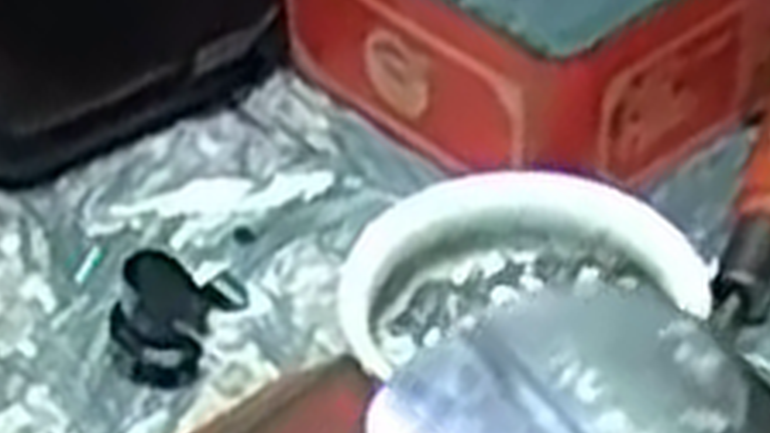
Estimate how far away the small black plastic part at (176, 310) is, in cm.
43.7
